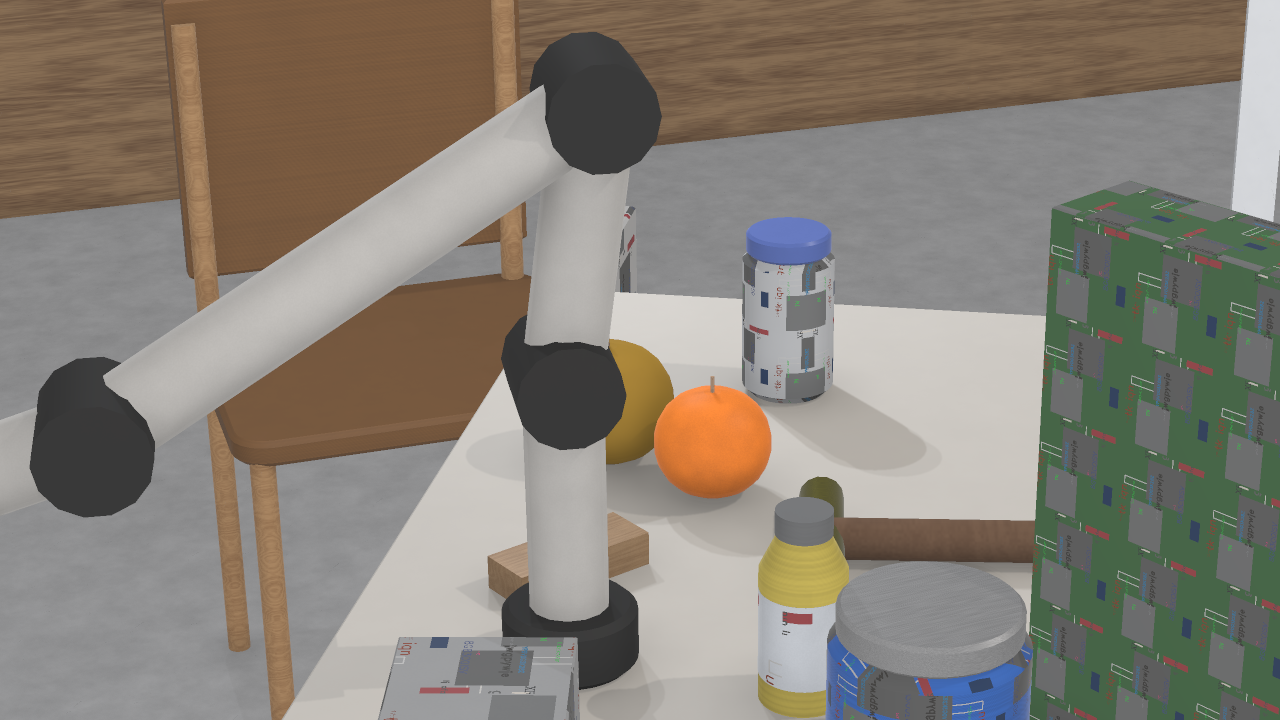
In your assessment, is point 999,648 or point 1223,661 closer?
point 999,648

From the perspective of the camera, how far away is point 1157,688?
1132 mm

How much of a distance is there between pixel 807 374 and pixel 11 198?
3.337 m

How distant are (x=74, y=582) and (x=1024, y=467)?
79.97 inches

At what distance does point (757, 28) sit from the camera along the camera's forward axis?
4.981 meters

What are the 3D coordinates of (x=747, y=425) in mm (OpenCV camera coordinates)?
(65, 39, 1442)

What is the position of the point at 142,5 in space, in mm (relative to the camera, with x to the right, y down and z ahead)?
(-949, -676, 4578)

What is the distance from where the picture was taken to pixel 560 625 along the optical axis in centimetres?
125.7

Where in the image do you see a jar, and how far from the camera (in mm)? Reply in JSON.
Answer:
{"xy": [788, 310], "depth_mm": 1572}

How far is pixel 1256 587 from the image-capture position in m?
1.070

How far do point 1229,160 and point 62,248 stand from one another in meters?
2.312

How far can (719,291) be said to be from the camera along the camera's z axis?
4225mm

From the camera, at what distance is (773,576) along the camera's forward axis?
47.75 inches

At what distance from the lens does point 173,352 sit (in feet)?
3.651

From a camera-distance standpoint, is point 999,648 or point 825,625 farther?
point 825,625

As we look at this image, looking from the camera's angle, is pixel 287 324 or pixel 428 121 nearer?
pixel 287 324

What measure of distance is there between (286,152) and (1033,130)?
2546 millimetres

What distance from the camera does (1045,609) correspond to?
1.175 meters
